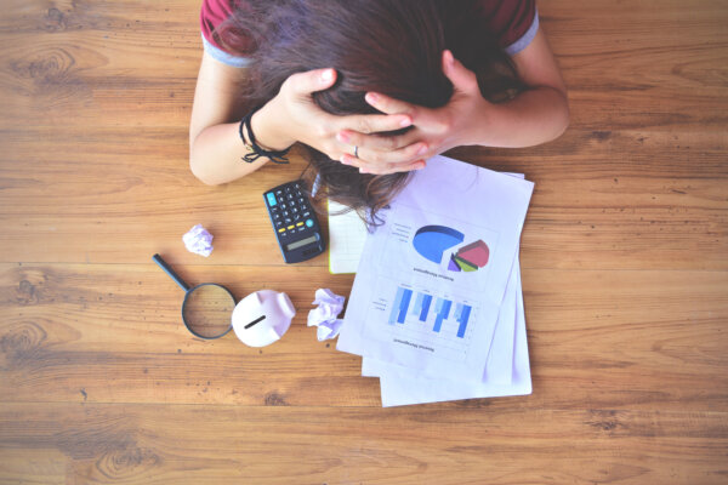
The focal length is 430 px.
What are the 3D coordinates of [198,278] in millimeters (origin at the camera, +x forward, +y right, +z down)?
(732, -284, 61)

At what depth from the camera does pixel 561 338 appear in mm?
726

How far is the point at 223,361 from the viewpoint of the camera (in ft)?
2.35

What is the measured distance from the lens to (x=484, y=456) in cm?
71

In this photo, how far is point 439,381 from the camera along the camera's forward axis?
709 millimetres

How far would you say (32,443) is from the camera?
2.37ft

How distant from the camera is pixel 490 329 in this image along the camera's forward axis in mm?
714

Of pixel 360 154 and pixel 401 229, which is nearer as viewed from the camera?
pixel 360 154

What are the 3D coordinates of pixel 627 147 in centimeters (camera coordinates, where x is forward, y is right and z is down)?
(75, 46, -17)

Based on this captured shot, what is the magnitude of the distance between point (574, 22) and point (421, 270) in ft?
1.74

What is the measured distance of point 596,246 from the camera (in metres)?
0.74

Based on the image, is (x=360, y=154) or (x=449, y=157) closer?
(x=360, y=154)

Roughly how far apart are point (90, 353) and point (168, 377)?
0.14m

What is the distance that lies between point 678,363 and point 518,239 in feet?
1.12

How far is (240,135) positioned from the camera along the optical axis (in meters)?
0.63

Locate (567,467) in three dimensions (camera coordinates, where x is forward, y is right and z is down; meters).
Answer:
(0.71, 0.34, 0.37)

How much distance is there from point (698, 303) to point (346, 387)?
0.62m

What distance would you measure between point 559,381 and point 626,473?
186mm

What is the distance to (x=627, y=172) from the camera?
75 centimetres

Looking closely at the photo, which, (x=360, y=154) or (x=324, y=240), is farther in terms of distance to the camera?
(x=324, y=240)

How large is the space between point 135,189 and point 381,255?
0.45 metres
